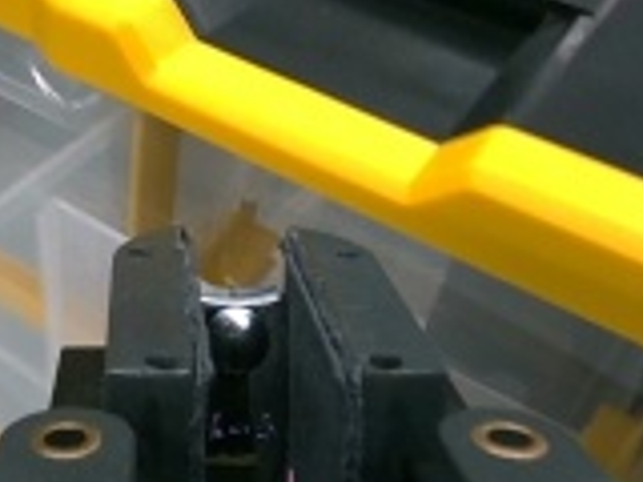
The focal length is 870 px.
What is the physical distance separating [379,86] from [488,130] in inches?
1.04

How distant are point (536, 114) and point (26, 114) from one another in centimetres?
11.3

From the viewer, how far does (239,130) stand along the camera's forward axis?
155 mm

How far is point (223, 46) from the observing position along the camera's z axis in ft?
0.553

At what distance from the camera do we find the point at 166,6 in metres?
0.162

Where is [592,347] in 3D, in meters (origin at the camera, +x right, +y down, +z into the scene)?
(0.045, 0.018, 0.159)

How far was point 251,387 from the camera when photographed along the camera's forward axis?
0.291ft

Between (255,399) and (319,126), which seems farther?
(319,126)

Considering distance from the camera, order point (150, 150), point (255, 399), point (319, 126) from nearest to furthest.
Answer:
1. point (255, 399)
2. point (319, 126)
3. point (150, 150)

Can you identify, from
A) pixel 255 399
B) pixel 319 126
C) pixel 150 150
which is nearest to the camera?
pixel 255 399

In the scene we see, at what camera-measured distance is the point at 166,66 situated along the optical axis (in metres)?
0.160

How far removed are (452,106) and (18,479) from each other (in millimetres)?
121

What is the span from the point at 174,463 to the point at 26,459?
0.045 ft

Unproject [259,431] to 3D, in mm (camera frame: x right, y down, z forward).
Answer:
(-6, 19, 88)

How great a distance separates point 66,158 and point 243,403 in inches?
3.26

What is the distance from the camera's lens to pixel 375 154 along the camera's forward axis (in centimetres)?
15.1

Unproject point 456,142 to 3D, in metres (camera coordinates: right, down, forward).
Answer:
(0.022, -0.016, 0.152)

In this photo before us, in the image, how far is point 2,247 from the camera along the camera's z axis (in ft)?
0.482

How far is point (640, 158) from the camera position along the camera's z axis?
0.149m

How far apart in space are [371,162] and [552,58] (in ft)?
0.148

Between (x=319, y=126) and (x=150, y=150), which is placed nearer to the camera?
(x=319, y=126)

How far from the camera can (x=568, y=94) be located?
161 mm
